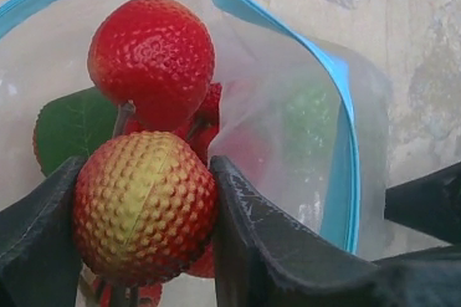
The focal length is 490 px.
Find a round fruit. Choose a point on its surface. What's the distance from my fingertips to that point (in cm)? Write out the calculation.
Where the fingertips would meet: pixel (149, 166), depth ≈ 14.8 cm
Round fruit: pixel (143, 193), depth ≈ 10.6 cm
Ahead = object depth − fingertip depth = 10.6 − 14.8 = -4.2 cm
Right of the fingertips ≈ 0.1 cm
Down from the fingertips ≈ -0.1 cm
Straight-line distance = √(ahead² + right² + down²) = √((-4.2)² + 0.1² + (-0.1)²) = 4.2 cm
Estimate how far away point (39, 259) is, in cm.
8.2
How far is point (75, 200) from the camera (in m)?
0.11
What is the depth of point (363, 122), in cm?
37.7
